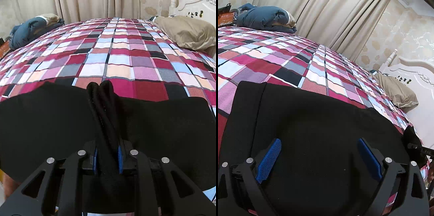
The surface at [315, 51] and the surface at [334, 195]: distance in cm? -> Approximately 69 cm.
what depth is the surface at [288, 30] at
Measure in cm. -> I'd estimate 87 cm.
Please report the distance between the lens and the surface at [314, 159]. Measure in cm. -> Looks like 10 cm.
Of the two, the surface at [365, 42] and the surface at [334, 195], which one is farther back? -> The surface at [365, 42] is the farther one.
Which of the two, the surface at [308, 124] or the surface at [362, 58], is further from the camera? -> The surface at [362, 58].
